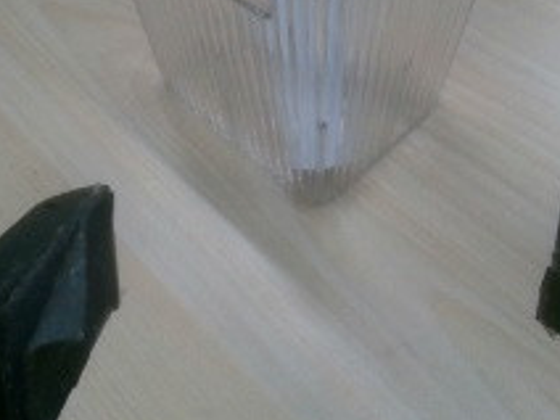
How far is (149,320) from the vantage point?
0.657ft

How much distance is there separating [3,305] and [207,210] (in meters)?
0.159

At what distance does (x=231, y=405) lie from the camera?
18.5 cm

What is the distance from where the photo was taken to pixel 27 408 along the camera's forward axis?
0.070 m

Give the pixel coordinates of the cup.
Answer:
[302, 6]

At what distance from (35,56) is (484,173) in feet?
0.694

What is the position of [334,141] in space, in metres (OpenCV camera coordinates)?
(0.018, -0.023, 0.189)

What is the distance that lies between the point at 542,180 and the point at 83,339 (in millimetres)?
194

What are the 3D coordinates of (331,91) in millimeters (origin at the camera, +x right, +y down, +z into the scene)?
(15, -34, 161)

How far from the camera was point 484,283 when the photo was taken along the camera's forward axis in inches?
8.02

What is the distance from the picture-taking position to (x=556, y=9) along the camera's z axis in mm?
277

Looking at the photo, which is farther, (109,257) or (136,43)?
(136,43)

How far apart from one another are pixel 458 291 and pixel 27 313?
0.163 metres

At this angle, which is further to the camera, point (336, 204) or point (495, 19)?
point (495, 19)

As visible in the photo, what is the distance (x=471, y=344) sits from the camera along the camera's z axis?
0.632 ft

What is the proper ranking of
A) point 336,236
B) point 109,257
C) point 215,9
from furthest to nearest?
point 336,236 > point 215,9 > point 109,257

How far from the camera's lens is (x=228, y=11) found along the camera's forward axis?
0.546ft

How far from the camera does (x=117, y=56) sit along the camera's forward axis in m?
0.269
